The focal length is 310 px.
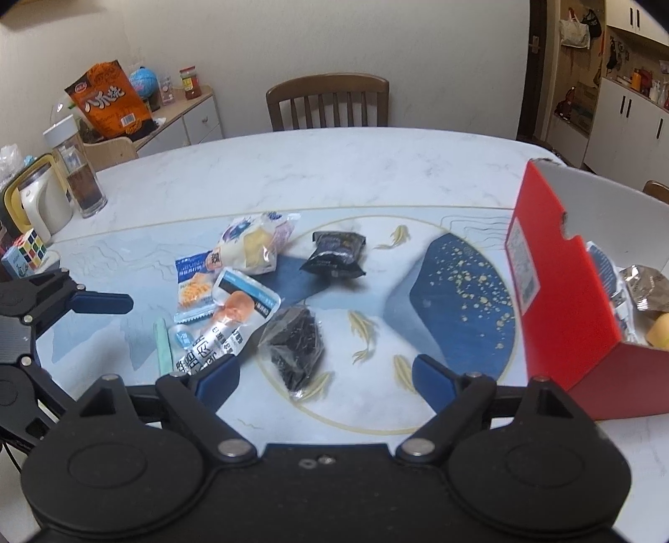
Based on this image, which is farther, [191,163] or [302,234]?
[191,163]

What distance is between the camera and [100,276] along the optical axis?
332 mm

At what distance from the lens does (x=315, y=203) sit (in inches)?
15.37

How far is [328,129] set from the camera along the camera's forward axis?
1.905 feet

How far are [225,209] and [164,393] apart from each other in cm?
36.2

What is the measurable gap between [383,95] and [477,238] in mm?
924

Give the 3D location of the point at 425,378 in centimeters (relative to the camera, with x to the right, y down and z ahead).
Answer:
(4.2, 4.0, 12.6)

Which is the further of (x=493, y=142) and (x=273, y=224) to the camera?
(x=493, y=142)

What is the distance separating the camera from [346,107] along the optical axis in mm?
1068

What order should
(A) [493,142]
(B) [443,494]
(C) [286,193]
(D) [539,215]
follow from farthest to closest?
(A) [493,142]
(C) [286,193]
(D) [539,215]
(B) [443,494]

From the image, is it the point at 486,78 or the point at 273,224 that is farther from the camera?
the point at 486,78

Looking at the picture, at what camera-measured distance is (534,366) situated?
7.73 inches

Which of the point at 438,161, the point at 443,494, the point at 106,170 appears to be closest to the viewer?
the point at 443,494

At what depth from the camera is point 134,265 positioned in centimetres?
34.0

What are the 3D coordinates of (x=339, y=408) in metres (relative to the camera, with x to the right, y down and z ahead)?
(0.008, 0.088, 0.210)

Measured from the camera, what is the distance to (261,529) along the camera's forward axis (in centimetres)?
3.4

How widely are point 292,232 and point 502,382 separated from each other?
267 millimetres

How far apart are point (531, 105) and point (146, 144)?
3.186 metres

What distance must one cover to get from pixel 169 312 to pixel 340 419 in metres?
0.197

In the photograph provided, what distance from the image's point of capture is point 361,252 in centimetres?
32.0

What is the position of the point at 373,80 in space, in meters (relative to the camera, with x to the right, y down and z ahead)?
(0.163, -0.743, 0.941)

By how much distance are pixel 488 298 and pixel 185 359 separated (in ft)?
0.893

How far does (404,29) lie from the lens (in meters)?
0.826
